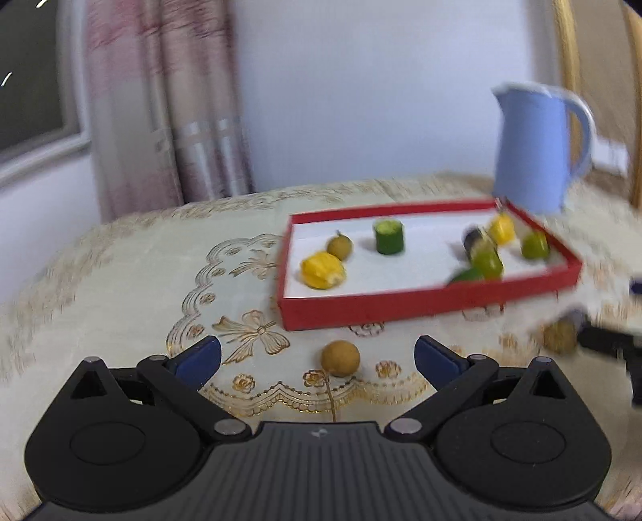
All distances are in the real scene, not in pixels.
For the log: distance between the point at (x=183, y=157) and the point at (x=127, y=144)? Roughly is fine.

About 20 centimeters.

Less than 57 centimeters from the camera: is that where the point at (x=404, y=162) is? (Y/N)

N.

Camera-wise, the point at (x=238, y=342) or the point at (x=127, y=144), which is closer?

The point at (x=238, y=342).

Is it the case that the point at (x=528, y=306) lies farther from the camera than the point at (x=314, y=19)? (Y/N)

N.

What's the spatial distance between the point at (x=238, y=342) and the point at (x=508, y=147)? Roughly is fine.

About 53 centimeters.

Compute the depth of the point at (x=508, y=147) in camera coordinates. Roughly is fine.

About 43 centimeters.

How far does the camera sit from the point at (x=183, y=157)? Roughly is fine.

About 83 centimeters.

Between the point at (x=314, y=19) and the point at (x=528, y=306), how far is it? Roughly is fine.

About 126 centimeters.

